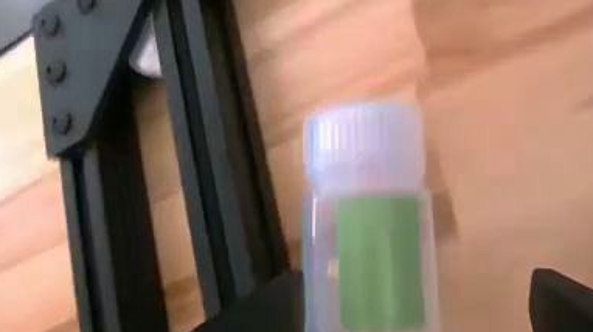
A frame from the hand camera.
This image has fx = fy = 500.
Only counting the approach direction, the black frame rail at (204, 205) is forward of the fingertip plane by 5 centimeters.
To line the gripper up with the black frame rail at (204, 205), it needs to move 6 centimeters left.
